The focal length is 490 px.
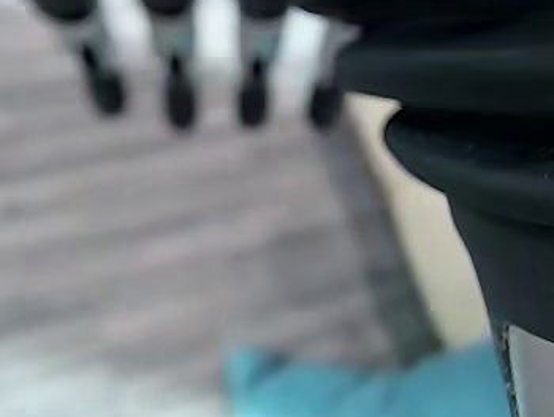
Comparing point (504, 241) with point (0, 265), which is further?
point (0, 265)

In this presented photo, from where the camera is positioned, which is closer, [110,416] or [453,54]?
[453,54]

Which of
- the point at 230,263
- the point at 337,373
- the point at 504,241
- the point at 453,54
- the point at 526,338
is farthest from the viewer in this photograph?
the point at 230,263

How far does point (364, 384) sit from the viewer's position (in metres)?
0.505

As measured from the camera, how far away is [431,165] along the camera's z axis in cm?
8.6

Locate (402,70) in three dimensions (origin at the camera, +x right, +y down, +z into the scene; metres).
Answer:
(0.019, -0.021, 0.076)

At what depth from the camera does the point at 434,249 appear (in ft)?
2.242

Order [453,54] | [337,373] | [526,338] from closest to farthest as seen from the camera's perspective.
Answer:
[453,54] < [526,338] < [337,373]

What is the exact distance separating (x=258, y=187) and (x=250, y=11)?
0.585m

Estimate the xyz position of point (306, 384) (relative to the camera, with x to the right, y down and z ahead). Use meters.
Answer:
(0.031, 0.191, 0.541)

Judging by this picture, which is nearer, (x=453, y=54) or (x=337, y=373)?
(x=453, y=54)

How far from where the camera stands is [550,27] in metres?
0.065

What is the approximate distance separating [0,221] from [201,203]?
248 mm

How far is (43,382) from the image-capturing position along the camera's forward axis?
0.544 metres

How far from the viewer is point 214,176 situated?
0.682 metres

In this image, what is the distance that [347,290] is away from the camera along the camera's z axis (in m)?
0.696

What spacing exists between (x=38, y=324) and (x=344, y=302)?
392 mm

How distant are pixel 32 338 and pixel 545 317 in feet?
1.887

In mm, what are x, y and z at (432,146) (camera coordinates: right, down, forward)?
(26, -10, 86)

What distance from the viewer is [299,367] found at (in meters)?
0.575

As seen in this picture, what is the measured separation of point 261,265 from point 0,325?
1.064 ft

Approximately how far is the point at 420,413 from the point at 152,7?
43.7 cm

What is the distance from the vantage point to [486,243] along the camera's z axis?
0.318ft
